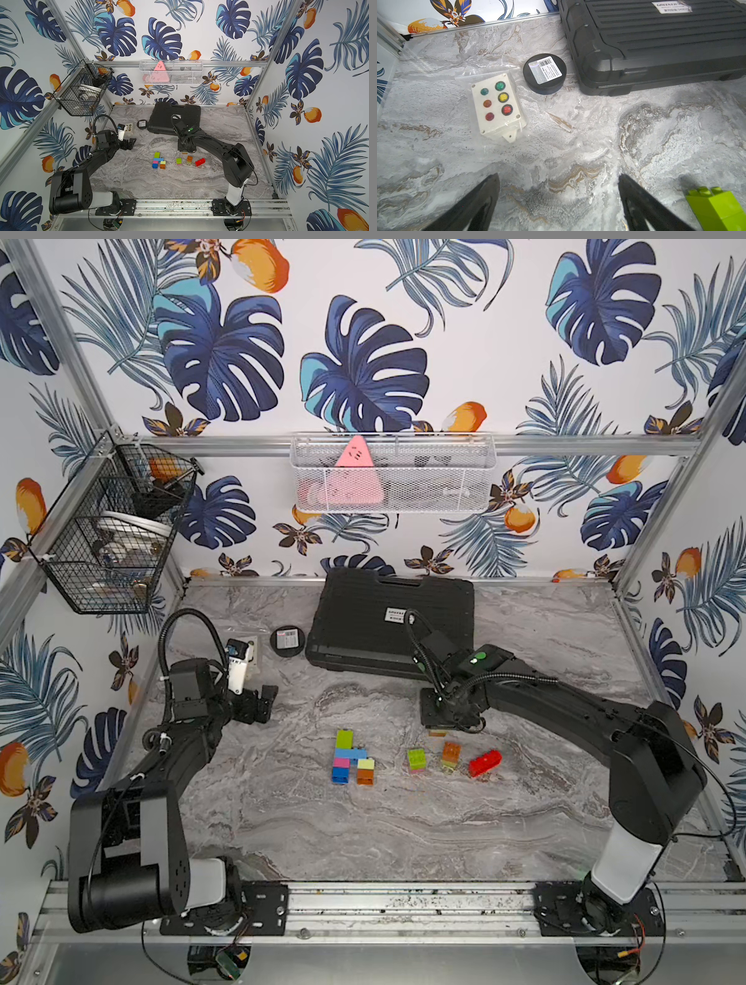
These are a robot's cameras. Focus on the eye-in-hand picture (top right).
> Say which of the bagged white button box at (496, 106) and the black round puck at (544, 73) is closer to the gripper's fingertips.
bagged white button box
